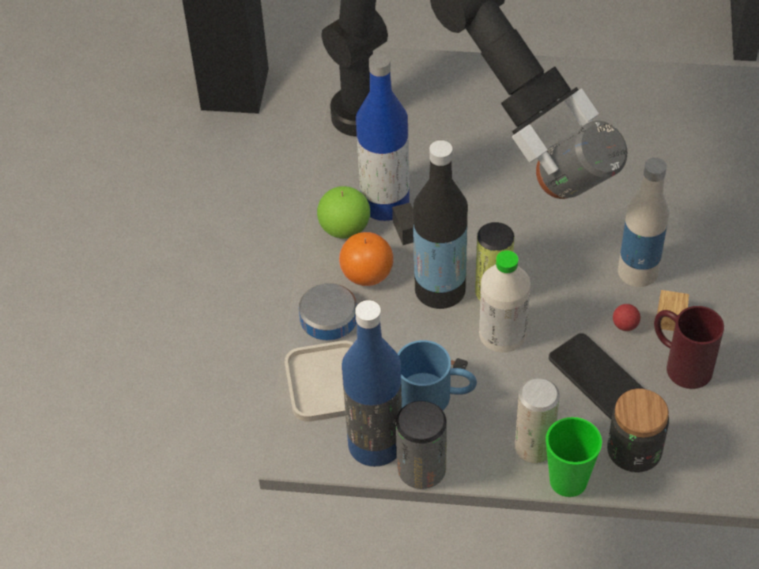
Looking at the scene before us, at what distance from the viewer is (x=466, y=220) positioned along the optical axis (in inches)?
83.18

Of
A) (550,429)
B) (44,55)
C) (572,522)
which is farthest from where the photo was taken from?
(44,55)

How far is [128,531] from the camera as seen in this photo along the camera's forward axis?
290.8 centimetres

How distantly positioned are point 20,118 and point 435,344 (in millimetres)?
1837

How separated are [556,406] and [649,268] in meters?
0.347

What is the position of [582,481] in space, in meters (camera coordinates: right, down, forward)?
(0.266, 0.259, 1.995)

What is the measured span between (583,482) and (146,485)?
1216 millimetres

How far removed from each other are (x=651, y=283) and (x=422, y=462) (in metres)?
0.494

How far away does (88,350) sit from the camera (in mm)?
3177

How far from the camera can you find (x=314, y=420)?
6.938ft

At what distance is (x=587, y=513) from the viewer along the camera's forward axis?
2040 millimetres

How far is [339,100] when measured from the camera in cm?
245.7

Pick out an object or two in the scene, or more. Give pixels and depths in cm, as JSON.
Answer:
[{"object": "tray", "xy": [317, 380], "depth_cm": 215.6}, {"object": "can", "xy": [328, 311], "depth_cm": 219.1}]

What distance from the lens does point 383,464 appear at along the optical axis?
6.776 feet

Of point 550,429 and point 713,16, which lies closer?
point 550,429

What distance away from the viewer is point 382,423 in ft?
6.517

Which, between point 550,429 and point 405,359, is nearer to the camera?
point 550,429

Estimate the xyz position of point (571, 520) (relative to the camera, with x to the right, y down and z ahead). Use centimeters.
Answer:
(36.5, 44.9, 289.5)
